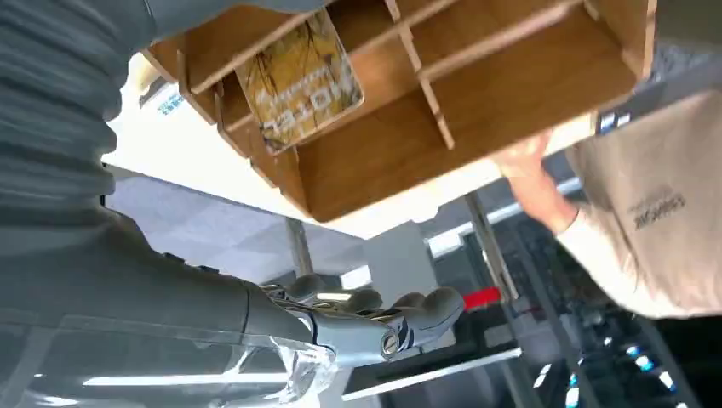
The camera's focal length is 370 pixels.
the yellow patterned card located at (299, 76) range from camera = 0.175 metres.
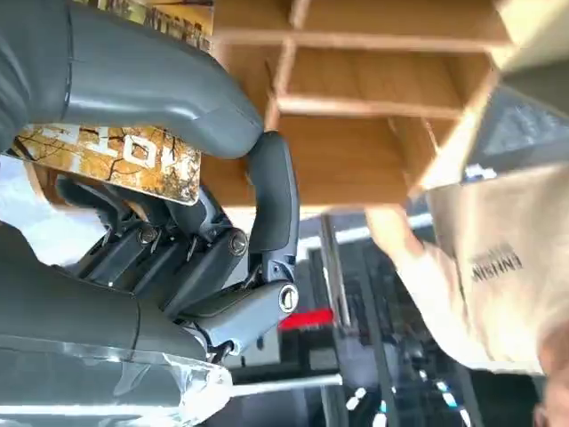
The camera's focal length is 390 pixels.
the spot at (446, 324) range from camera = 0.769 metres.
